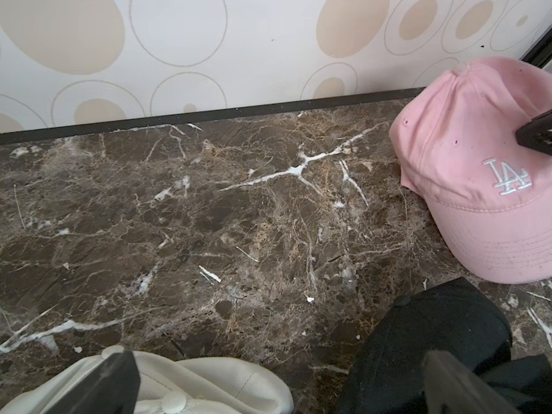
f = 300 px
The lateral move that lines the hand up with the black cap located at <448, 318> is 14.0 cm right.
Ignoring sideways offset, the black cap located at <448, 318> is ahead of the fingertips along the gripper's pointing direction by 11.3 cm.
Straight-line range from the fingertips to the brim located at <518, 245>: 33.0 cm.
